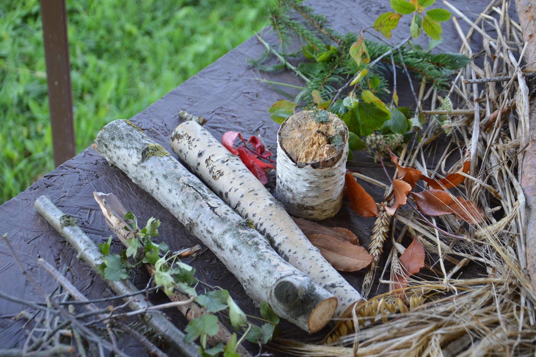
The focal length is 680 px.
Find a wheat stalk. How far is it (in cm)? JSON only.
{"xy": [376, 247], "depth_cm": 64.0}
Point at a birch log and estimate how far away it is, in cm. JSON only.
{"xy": [218, 227], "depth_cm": 61.5}
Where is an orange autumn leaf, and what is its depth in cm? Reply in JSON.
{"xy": [336, 245], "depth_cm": 65.2}
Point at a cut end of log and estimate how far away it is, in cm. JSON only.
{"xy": [314, 138], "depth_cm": 63.1}
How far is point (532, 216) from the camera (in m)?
0.60
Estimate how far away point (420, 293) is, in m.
0.59
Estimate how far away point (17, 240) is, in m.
0.64
